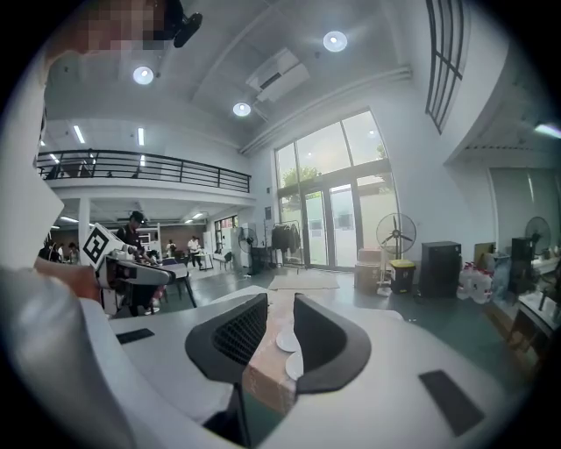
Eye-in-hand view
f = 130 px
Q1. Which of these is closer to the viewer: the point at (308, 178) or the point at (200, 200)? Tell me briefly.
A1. The closer one is the point at (200, 200).

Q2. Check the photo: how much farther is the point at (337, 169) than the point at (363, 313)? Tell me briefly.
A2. That's about 8.8 ft.

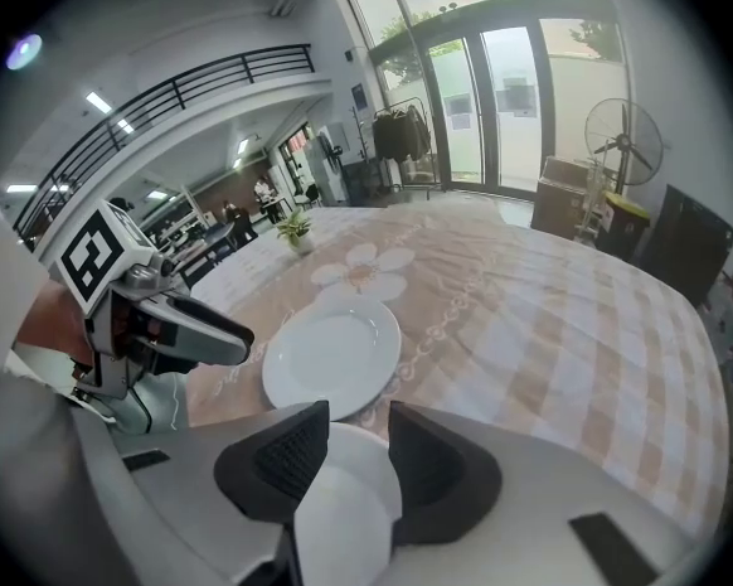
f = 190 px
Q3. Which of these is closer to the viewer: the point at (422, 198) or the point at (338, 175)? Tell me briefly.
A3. The closer one is the point at (422, 198).

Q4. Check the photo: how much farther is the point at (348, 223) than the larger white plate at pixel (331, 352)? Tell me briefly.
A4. That's about 1.0 ft.

